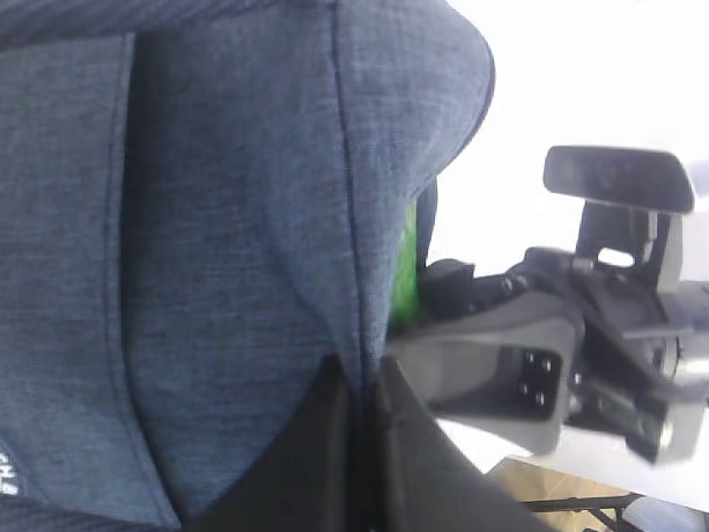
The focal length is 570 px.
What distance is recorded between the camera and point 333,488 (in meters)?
0.07

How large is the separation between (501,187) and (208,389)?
492 mm

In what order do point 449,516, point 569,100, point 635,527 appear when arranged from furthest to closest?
point 635,527, point 569,100, point 449,516

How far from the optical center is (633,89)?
0.78 metres

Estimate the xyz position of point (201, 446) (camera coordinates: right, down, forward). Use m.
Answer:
(-0.033, 0.039, 0.124)

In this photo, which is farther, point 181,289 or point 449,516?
point 181,289

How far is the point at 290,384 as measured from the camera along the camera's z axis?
0.391 feet

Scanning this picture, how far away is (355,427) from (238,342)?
33 millimetres

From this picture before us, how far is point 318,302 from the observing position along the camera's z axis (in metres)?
0.11

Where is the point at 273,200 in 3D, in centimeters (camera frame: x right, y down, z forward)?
(-1.6, -1.3, 11.2)

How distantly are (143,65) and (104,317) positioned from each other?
2.08 inches

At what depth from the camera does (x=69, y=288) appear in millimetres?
119

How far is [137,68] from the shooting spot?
11.7 centimetres

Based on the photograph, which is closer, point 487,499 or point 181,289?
point 487,499

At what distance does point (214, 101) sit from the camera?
117mm

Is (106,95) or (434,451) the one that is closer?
(434,451)

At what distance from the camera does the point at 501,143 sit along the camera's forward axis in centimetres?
56.4

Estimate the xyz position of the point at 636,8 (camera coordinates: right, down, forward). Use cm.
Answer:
(37.4, -34.1, 75.3)

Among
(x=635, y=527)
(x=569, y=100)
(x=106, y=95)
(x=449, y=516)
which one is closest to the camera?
(x=449, y=516)

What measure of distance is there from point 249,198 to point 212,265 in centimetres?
1.6

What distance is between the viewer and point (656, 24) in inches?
30.01
